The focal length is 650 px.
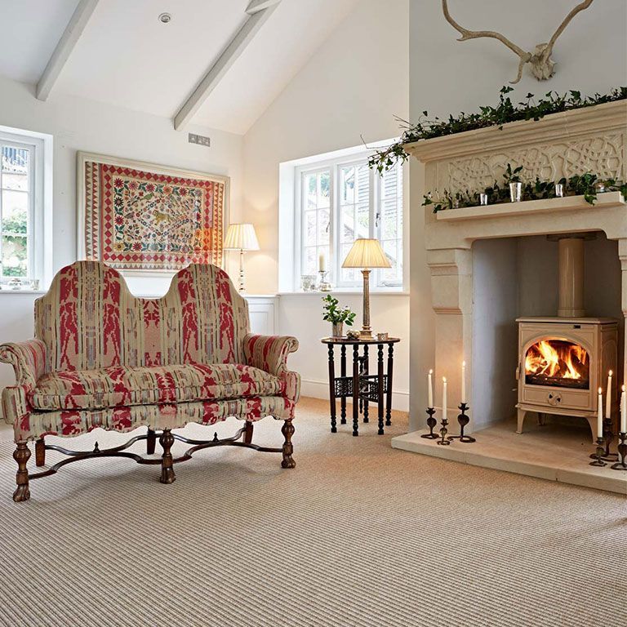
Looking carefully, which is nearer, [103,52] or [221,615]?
[221,615]

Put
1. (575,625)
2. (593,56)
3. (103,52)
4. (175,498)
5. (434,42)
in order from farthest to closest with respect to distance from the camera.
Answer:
(103,52), (434,42), (593,56), (175,498), (575,625)

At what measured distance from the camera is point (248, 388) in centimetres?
322

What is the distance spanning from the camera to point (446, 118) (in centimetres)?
407

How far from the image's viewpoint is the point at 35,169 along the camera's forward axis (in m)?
5.27

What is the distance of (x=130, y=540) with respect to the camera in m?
2.38

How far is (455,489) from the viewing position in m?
3.00

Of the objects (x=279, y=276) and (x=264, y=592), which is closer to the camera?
(x=264, y=592)

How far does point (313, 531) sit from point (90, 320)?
1756mm

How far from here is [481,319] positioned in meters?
4.05

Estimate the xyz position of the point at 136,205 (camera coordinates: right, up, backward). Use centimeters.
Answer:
(-154, 94, -568)

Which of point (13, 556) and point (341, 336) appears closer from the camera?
point (13, 556)

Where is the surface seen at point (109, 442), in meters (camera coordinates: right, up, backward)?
(-1.24, -0.79, -3.98)

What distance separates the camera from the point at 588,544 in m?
2.33

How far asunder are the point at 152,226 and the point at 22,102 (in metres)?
1.40

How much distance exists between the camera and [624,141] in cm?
312

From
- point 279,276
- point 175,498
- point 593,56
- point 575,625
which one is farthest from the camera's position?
point 279,276

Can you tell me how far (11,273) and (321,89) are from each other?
3015mm

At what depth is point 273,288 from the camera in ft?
20.5

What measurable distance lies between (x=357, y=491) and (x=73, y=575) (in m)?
1.33

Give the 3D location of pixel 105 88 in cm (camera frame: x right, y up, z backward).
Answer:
(-170, 184, -534)

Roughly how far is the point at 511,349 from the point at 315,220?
98.0 inches

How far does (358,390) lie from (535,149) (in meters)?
1.89
